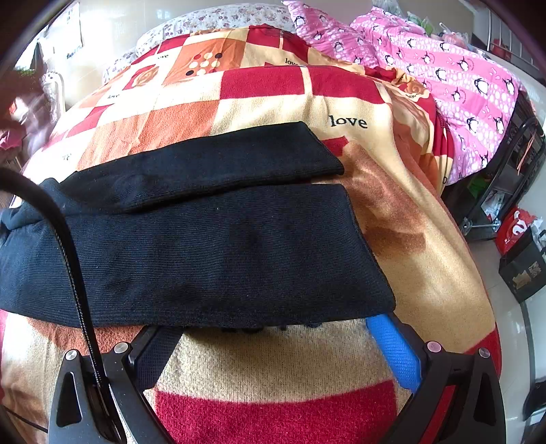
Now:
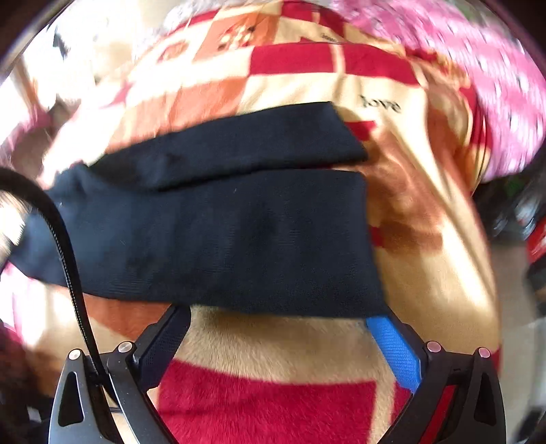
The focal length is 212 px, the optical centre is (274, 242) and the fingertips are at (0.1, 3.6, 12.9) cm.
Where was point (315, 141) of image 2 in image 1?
[292, 157]
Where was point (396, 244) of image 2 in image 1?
[381, 247]
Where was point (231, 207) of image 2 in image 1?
[215, 223]
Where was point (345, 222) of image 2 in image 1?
[335, 230]
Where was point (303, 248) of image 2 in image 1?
[299, 257]
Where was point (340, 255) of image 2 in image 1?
[337, 260]
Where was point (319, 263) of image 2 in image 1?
[318, 269]
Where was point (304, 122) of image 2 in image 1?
[280, 141]
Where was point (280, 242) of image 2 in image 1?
[271, 253]
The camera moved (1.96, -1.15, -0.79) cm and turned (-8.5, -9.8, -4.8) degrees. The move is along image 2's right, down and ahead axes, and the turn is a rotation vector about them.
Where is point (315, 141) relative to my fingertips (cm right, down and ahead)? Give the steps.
Same point in image 1: (292, 157)
Lens distortion: too large to triangulate
Depth ≈ 19.2 cm
Right of the camera ≈ 4.1 cm
Down from the camera ≈ -10.1 cm
From the fingertips = (right, down, depth) - fingertips = (4.1, -10.1, 19.2) - (0.1, 3.6, 12.9) = (4.0, -13.7, 6.3) cm
If I closed now, would that point be between the fingertips? no
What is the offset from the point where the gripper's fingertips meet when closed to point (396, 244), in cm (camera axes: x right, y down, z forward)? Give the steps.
Same point in image 1: (381, 247)
Lens distortion: too large to triangulate
Depth ≈ 15.6 cm
Right of the camera ≈ 10.2 cm
Down from the camera ≈ 0.1 cm
From the fingertips = (right, down, depth) - fingertips = (10.2, 0.1, 15.6) - (0.1, 3.6, 12.9) = (10.1, -3.5, 2.7) cm
If I closed now, would that point be between the fingertips? no
